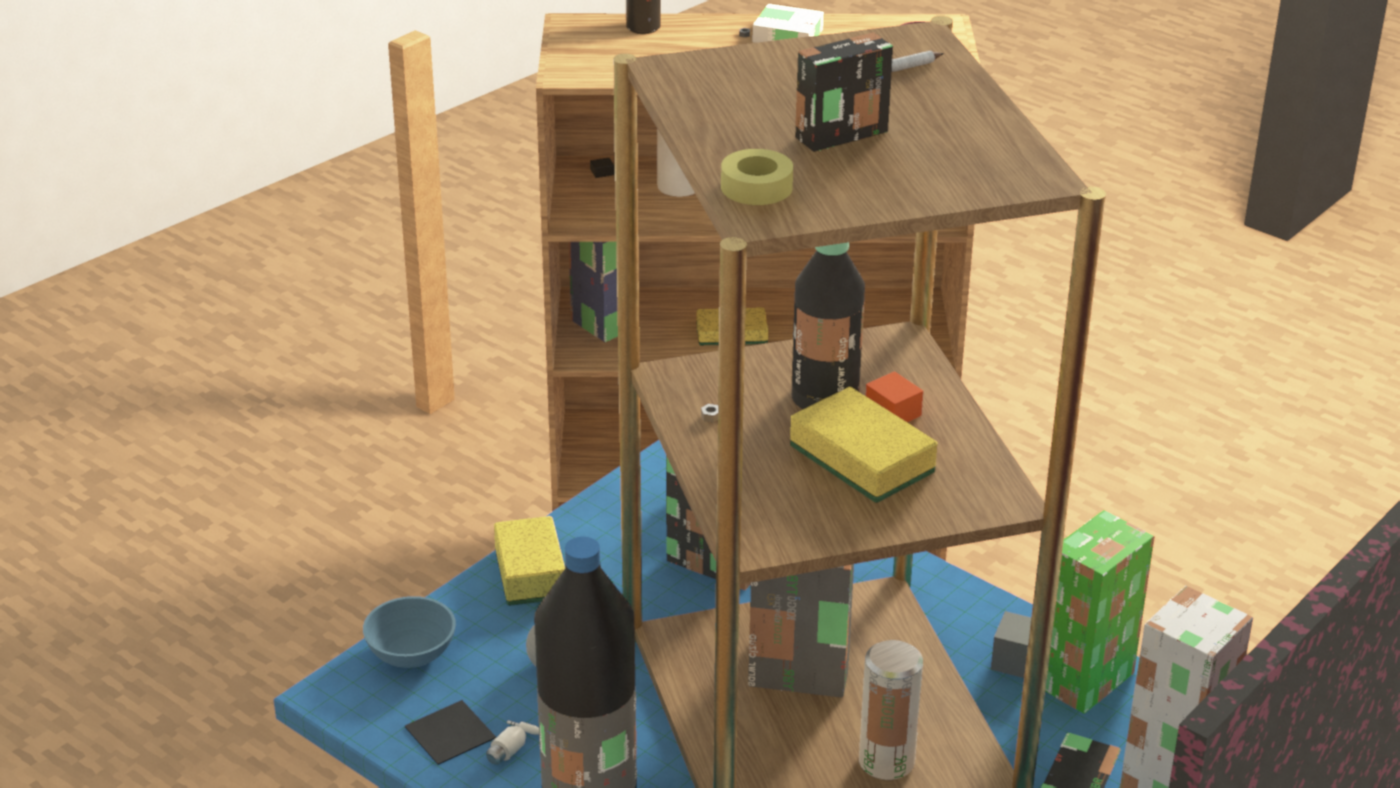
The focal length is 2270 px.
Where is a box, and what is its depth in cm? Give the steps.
Position in the image: (843, 91)
Edges: (842, 143), (845, 39)
Size in pixels = √((845 − 842)² + (143 − 39)²) = 104 px
True size ≈ 8.4 cm
Depth = focal length × true size ÷ size in pixels = 2270 × 8.4 ÷ 104 = 183.3 cm
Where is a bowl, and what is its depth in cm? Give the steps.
Position in the image: (409, 631)
Edges: (363, 632), (453, 632)
Size in pixels = 453 − 363 = 90 px
True size ≈ 9.0 cm
Depth = focal length × true size ÷ size in pixels = 2270 × 9.0 ÷ 90 = 227.0 cm
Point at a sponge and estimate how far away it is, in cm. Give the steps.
Position in the image: (863, 444)
Edges: (808, 407), (919, 480)
Size in pixels = √((919 − 808)² + (480 − 407)²) = 133 px
True size ≈ 12.1 cm
Depth = focal length × true size ÷ size in pixels = 2270 × 12.1 ÷ 133 = 206.5 cm
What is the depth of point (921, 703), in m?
2.224
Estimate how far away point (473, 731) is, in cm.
220.3
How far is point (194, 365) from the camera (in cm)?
443.5
